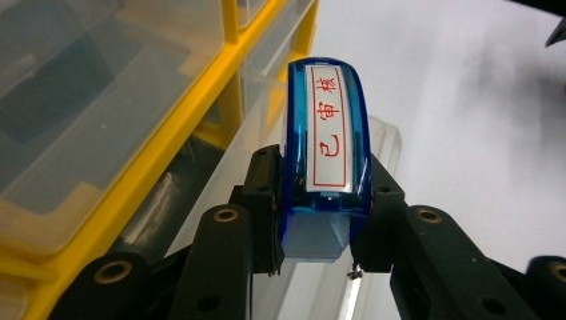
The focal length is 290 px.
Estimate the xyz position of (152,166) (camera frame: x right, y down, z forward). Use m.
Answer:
(-0.050, 0.002, 0.111)

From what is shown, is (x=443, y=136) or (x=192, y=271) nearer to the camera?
(x=192, y=271)

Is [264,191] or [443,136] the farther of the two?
[443,136]

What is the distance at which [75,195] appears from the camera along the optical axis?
8.9 cm

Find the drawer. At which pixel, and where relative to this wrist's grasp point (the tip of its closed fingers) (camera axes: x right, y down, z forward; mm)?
[383,143], offset (41, -16, 31)

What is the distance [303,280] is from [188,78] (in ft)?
0.515

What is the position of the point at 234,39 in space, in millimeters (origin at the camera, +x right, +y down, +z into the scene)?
(-24, -60, 143)

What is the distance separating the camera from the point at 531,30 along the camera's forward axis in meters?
0.380

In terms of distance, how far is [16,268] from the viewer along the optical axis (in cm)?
7.7

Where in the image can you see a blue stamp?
[327,154]

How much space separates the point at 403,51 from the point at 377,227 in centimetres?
31.9

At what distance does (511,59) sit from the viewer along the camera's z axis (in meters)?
0.348

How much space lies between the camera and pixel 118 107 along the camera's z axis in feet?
0.304

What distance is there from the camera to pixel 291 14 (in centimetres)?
19.2

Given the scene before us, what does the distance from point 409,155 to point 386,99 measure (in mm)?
67

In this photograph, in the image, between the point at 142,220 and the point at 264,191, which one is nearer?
the point at 264,191

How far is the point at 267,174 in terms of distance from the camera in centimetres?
9.0

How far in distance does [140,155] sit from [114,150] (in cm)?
1.3

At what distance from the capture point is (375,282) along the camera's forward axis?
0.690ft
